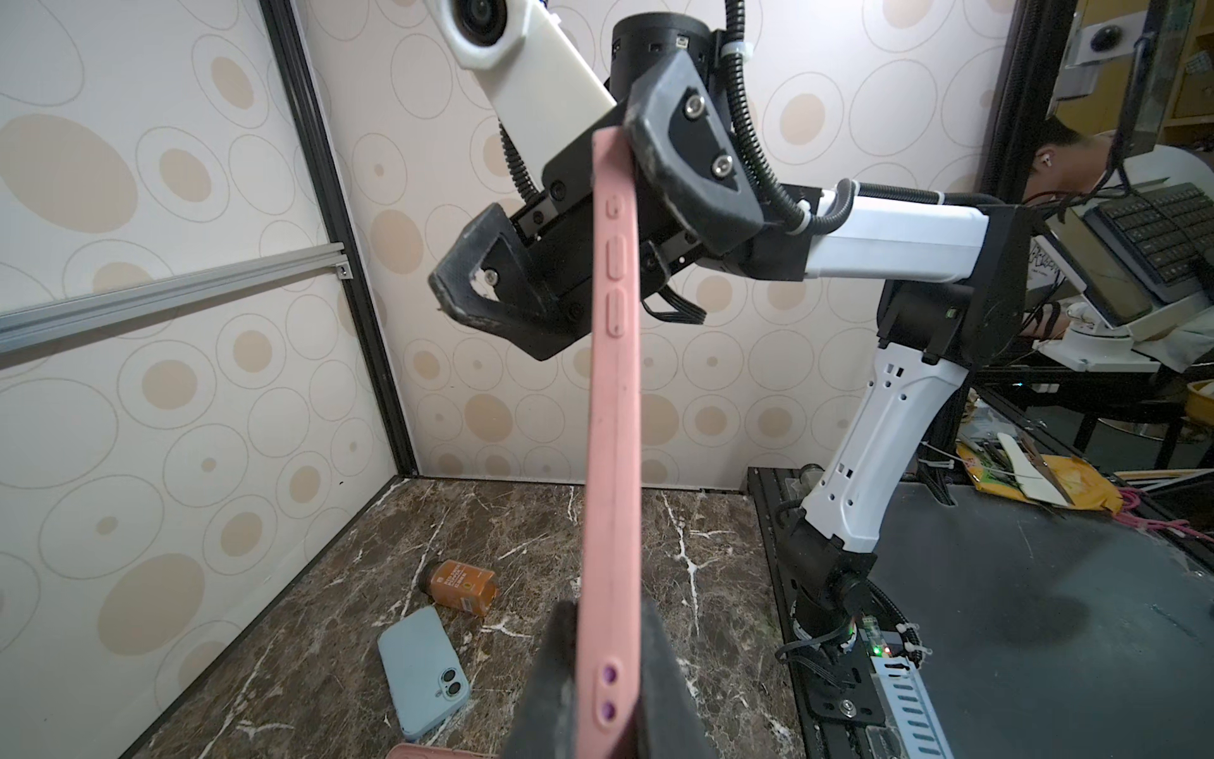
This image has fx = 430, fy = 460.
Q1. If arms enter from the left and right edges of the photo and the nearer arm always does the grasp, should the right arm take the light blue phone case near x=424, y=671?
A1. no

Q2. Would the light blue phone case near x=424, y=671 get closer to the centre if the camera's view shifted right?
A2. no

